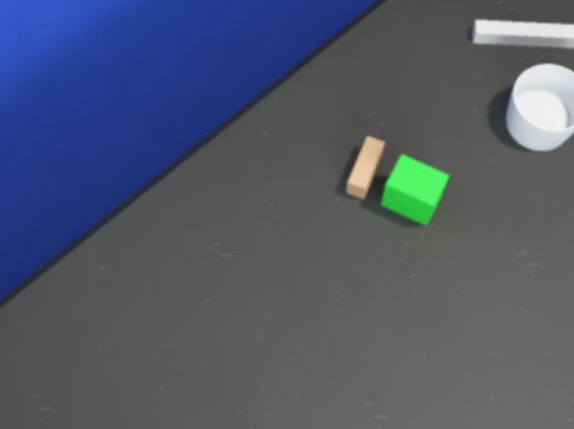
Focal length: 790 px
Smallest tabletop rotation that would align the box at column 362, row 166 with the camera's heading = 25 deg
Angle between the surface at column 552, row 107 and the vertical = 90 deg
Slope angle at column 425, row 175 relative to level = 0 deg
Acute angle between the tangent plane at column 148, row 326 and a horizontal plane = 0 deg
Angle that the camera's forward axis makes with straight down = 23 deg
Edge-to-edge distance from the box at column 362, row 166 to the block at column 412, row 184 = 1.9 centimetres
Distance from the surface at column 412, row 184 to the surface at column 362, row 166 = 6.4 centimetres
